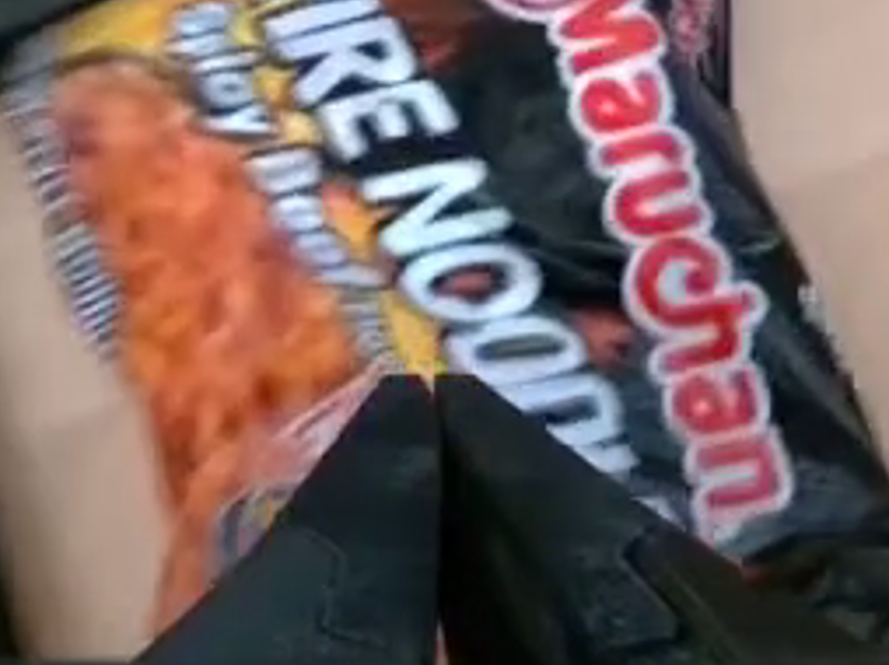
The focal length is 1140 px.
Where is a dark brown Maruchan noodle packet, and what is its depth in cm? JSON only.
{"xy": [379, 134], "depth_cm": 16.4}
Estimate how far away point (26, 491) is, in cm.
20.4
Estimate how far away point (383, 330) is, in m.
0.160
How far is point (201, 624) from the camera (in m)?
0.062
